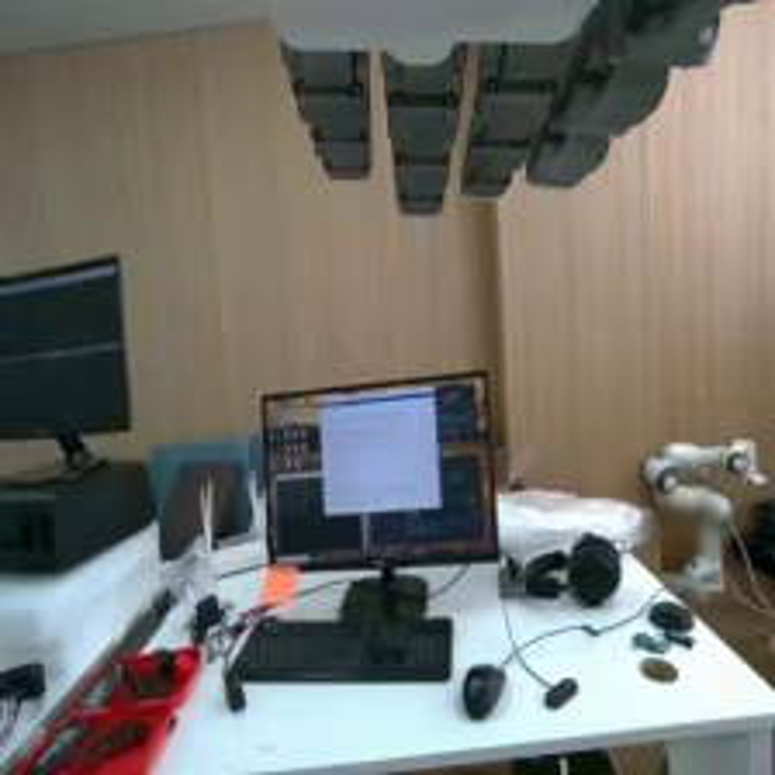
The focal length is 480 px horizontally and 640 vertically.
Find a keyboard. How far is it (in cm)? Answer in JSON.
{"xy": [275, 648], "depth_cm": 98.3}
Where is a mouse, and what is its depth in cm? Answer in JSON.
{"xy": [482, 686], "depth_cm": 79.0}
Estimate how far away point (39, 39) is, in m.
2.61
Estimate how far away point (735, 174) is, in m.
2.66
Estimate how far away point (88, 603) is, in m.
1.07
